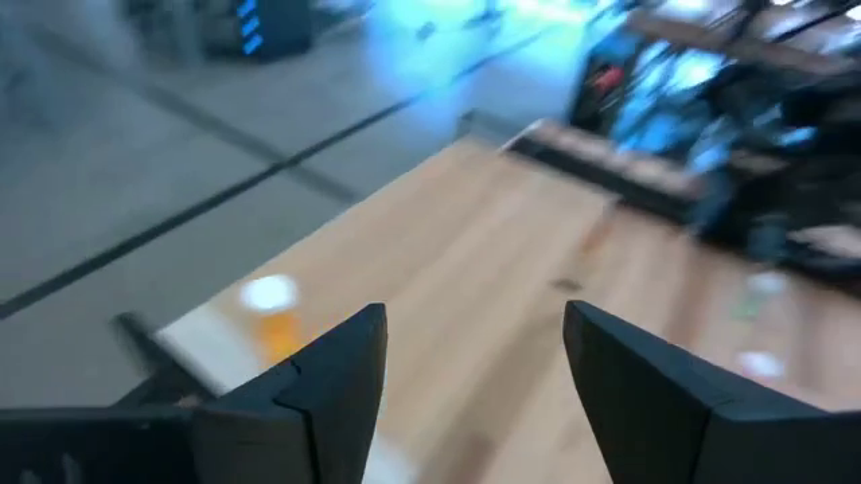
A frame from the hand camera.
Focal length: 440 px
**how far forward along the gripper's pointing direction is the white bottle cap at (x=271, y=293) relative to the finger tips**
0.149 m

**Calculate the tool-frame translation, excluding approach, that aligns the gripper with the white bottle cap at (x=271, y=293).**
0.113 m left / 0.066 m down

